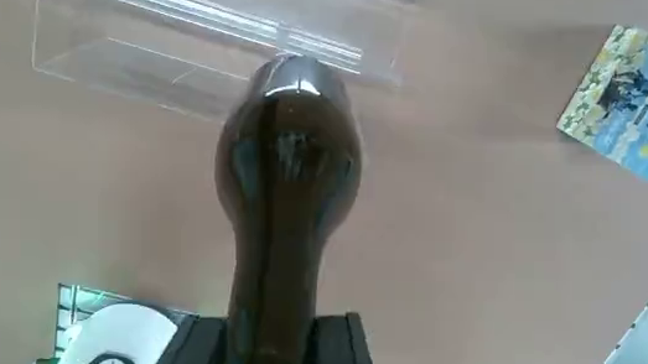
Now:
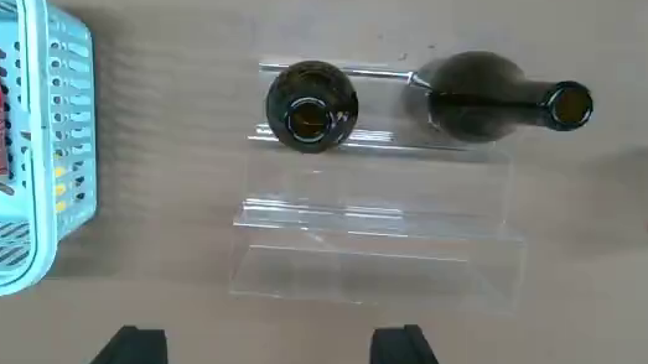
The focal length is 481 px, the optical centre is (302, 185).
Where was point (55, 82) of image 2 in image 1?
out of view
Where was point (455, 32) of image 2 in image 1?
out of view
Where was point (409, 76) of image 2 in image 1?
out of view
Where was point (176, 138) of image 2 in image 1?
out of view
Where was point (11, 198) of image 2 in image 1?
out of view
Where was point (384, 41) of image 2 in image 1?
out of view
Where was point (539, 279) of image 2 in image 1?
[427, 150]
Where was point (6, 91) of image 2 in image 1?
out of view
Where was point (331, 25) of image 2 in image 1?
out of view
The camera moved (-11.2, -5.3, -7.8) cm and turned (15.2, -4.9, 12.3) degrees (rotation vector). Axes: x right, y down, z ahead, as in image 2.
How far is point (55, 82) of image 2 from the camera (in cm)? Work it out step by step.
In image 1: out of view, so can't triangulate
Depth by eye ≈ 49.7 cm
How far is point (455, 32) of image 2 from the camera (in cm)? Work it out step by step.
In image 1: out of view, so can't triangulate
Depth by eye ≈ 57.3 cm
